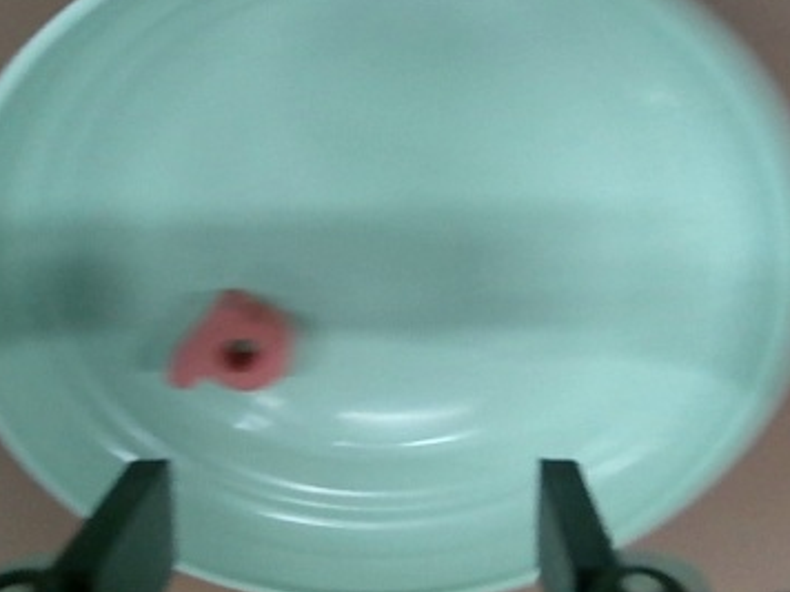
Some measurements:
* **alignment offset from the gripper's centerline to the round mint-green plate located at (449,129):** right 2.0 centimetres and up 6.9 centimetres
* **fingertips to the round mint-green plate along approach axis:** 4.1 centimetres
